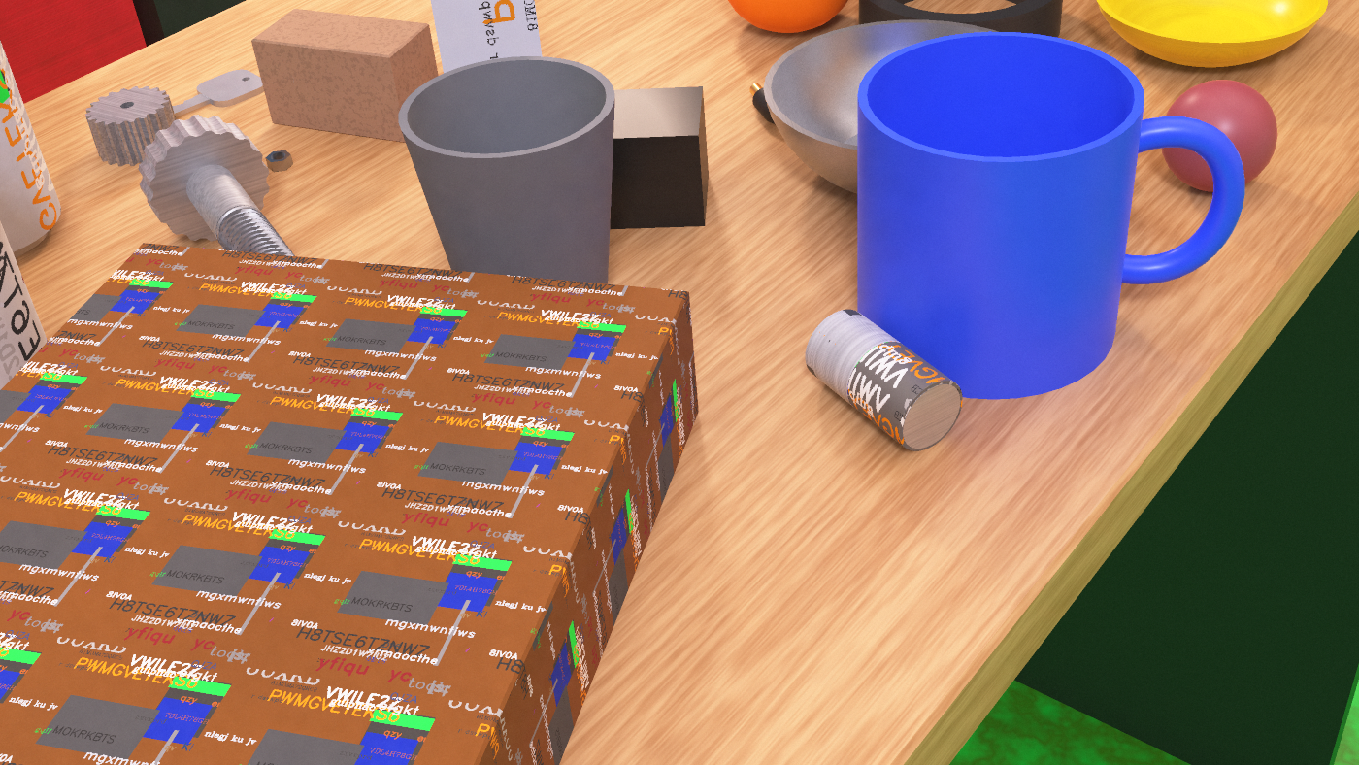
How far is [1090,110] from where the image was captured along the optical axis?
1.700 ft

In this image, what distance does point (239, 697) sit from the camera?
0.361 metres

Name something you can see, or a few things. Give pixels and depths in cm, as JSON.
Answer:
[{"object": "mug", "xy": [1017, 228], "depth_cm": 46.9}, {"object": "box", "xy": [343, 71], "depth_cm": 67.0}]

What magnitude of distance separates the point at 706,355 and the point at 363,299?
12.2 centimetres

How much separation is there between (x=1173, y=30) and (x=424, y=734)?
1.701 feet

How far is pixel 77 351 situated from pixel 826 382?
0.239 metres

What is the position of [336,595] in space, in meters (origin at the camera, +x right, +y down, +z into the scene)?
(-0.086, 0.054, 0.386)

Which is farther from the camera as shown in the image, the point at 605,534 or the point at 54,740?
the point at 605,534

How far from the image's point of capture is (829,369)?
50.2cm

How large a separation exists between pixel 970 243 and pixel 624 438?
0.422 feet

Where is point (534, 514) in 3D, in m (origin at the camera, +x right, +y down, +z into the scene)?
(-0.038, 0.035, 0.405)

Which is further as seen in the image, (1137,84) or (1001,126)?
(1001,126)

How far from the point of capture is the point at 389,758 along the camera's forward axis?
34.4 cm

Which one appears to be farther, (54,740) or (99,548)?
(99,548)

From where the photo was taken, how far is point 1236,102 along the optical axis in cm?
57.4

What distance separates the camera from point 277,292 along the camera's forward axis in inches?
19.67

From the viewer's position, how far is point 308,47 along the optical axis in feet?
2.197

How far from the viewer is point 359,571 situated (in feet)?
1.288
